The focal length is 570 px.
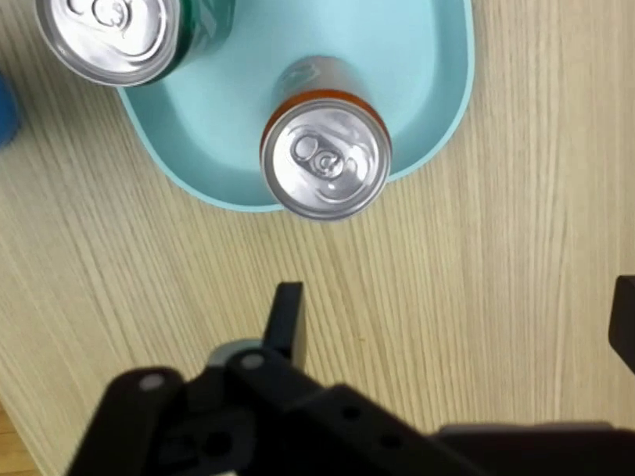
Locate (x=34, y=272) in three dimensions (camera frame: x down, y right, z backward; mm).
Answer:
(22, -183, -382)

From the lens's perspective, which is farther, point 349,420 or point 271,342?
point 271,342

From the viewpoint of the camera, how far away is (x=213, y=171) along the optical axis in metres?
0.346

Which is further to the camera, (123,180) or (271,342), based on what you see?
(123,180)

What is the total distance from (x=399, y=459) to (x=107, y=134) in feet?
1.018

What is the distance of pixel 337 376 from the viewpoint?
416 millimetres

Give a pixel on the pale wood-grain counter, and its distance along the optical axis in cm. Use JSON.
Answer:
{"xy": [550, 159], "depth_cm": 35.1}

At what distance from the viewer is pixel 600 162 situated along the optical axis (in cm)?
35.1

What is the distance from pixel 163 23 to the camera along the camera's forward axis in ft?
0.707

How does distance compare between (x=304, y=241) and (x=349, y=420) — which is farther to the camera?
(x=304, y=241)

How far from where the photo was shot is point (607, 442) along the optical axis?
9.2 cm

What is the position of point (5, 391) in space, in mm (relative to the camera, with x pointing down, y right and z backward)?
(110, -221, -421)

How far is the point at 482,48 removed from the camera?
1.065 ft

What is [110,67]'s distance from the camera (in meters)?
0.223

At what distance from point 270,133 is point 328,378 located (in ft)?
0.794

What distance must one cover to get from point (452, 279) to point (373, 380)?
9.7 cm

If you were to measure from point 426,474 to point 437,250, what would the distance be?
0.307 m

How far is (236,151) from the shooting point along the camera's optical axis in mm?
347
